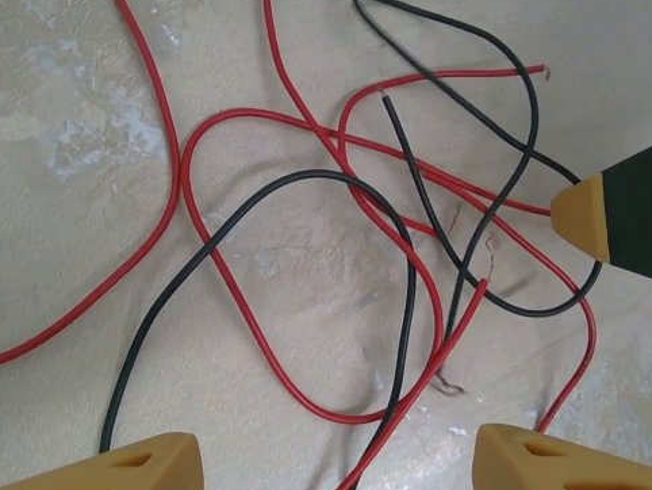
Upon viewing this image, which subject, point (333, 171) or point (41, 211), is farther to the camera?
point (333, 171)

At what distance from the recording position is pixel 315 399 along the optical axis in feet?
0.67

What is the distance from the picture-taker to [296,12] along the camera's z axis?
23.3cm

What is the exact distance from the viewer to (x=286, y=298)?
0.21 metres

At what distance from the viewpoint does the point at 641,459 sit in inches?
10.19

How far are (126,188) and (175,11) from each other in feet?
0.25

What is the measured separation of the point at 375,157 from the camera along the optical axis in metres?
0.23

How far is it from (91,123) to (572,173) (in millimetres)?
232

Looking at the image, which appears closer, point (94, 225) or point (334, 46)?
point (94, 225)

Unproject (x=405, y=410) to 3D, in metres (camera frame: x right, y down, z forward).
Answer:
(0.030, 0.063, 0.200)

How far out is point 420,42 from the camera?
256 mm

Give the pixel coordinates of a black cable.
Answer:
(409,302)

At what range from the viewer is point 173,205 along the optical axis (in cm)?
19.6

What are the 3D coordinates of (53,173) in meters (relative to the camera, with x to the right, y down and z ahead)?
(-0.095, -0.025, 0.184)

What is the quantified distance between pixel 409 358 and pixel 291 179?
0.09 m

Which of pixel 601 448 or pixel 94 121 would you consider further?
pixel 601 448

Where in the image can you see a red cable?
[253,326]

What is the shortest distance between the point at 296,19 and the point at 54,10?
0.314ft

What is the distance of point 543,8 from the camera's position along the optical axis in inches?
11.51
